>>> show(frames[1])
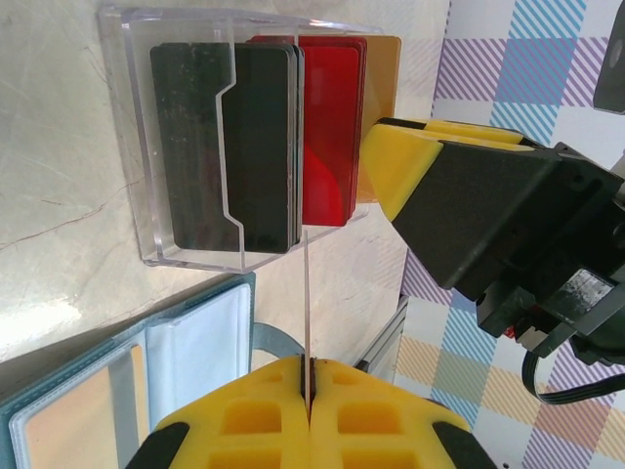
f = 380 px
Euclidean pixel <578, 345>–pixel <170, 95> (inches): 7.9
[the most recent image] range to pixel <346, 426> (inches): 2.6
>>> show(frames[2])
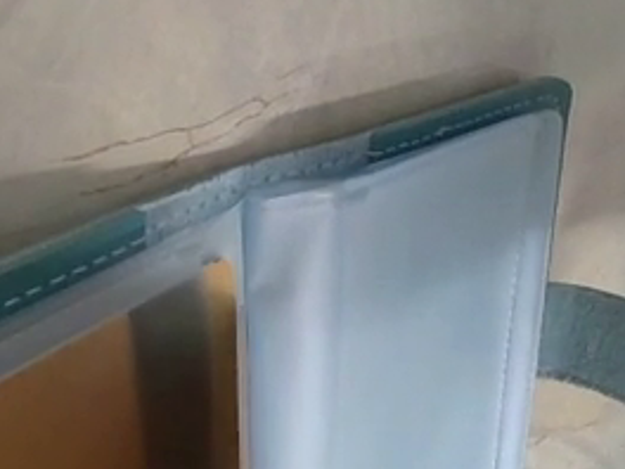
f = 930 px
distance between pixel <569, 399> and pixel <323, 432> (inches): 4.6
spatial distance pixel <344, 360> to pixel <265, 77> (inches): 1.6
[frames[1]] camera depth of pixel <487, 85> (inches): 23.0
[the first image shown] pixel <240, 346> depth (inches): 9.9
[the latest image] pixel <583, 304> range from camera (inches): 7.3
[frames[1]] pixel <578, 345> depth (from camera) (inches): 6.3
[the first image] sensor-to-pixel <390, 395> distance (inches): 2.8
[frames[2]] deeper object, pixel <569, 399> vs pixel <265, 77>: pixel <569, 399>
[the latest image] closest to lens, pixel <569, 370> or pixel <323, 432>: pixel <323, 432>
